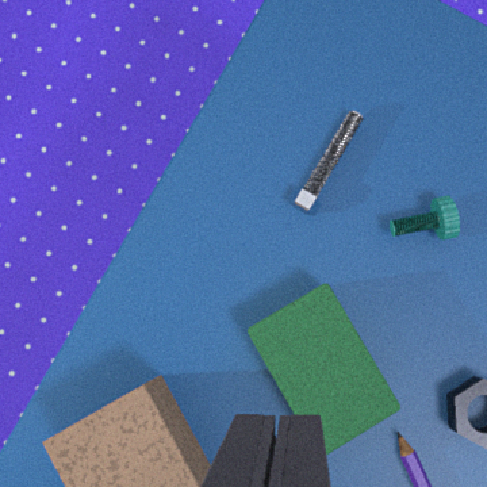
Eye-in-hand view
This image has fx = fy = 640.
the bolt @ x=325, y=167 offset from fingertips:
right: 1.3 centimeters, up: 6.5 centimeters, forward: 28.7 centimeters
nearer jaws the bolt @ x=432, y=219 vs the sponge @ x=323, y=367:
the sponge
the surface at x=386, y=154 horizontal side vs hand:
right
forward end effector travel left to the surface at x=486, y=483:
26.2 centimeters
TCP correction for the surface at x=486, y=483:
right: 12.0 centimeters, down: 14.3 centimeters
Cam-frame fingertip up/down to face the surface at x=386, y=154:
up
